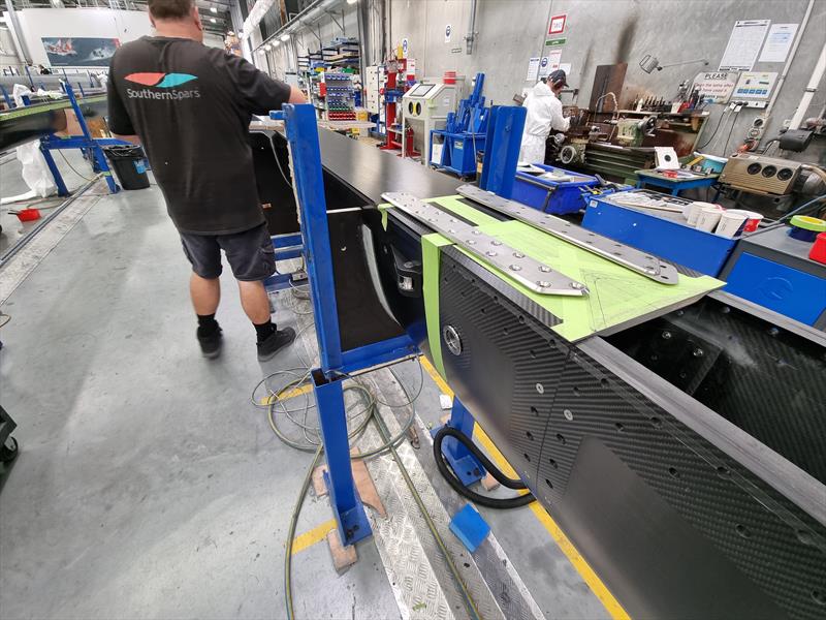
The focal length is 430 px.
Input: At what distance from the camera does the black rubber hose @ (x=486, y=465) appear? Answer in feet. Leave out the unit.
Output: 4.5
